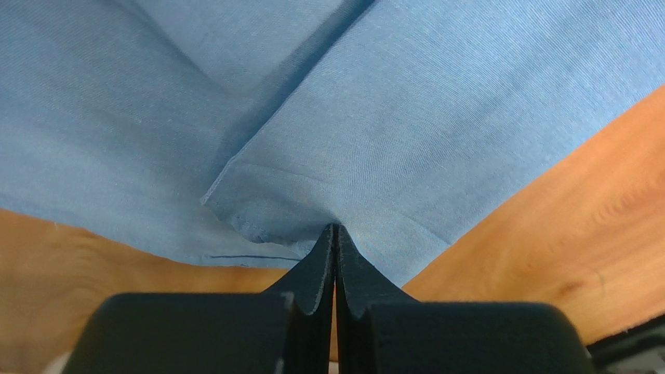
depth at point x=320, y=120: 11.3 cm
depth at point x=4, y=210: 12.6 cm
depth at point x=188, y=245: 15.1 cm
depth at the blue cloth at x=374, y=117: 11.4 cm
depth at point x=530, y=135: 12.3 cm
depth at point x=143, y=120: 10.8 cm
